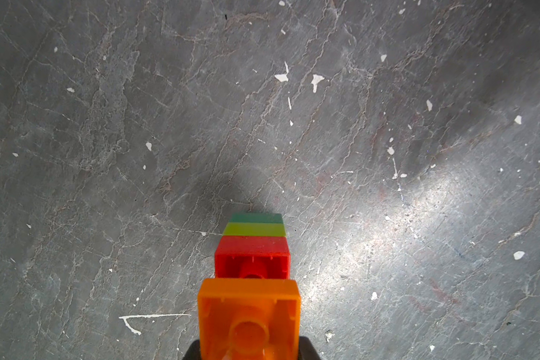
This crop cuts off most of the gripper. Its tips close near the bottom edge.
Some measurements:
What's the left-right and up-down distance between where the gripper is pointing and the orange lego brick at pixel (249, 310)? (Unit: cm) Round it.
0 left, 3 up
